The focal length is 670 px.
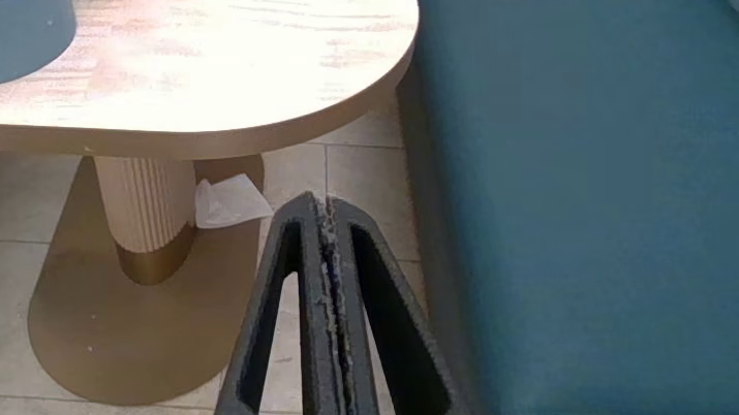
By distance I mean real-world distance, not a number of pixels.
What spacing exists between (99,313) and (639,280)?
80.3cm

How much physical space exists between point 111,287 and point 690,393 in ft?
2.825

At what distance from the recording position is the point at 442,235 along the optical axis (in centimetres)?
83.2

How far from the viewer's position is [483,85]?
90.3 cm

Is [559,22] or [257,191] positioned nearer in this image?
[559,22]

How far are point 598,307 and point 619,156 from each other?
9.01 inches

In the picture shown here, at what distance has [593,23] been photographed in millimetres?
1030

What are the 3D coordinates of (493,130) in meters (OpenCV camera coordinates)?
(0.141, -0.089, 0.836)

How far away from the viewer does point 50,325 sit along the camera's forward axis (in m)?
1.025

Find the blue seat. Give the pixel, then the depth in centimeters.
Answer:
[629,132], 84.6 centimeters

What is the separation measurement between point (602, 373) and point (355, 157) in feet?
2.870

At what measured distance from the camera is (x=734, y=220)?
2.464 feet

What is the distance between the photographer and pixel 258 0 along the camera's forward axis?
44.9 cm

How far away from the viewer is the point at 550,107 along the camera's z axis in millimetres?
873

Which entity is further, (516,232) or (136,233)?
(136,233)

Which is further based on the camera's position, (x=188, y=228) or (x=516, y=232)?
(x=188, y=228)

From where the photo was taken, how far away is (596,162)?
80.1cm

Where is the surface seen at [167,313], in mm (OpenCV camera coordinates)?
(-338, 177, 1075)
